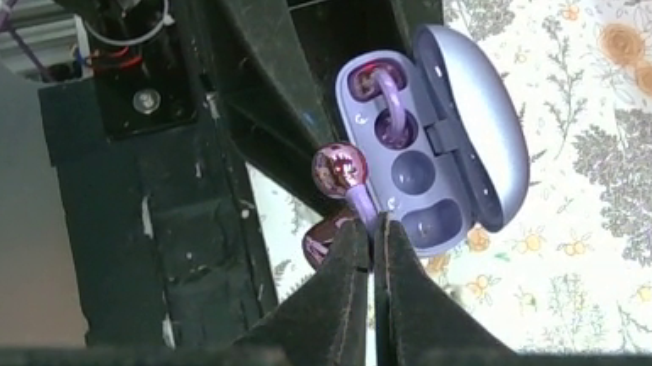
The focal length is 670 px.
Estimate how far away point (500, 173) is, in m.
0.18
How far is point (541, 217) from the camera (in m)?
0.52
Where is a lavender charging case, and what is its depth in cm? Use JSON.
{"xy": [459, 175], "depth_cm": 19.6}
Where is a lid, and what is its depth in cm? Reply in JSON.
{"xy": [478, 129], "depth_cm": 18.0}
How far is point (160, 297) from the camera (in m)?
0.47
